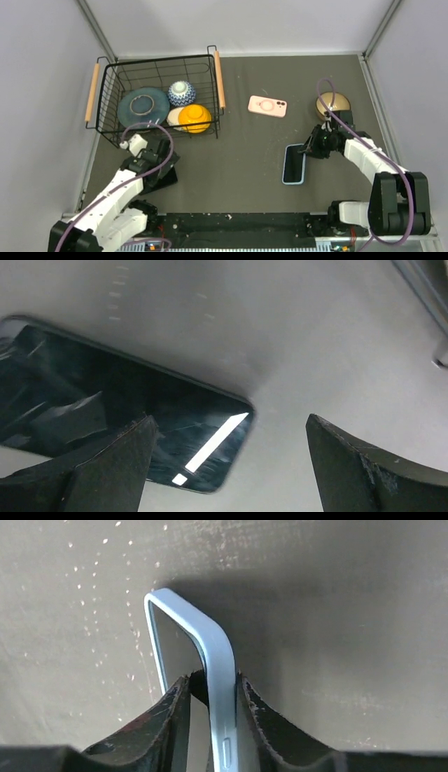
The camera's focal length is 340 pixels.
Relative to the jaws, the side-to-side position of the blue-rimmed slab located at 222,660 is 0.4 centimetres to the right.
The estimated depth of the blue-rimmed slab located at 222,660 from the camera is 13.5 centimetres.
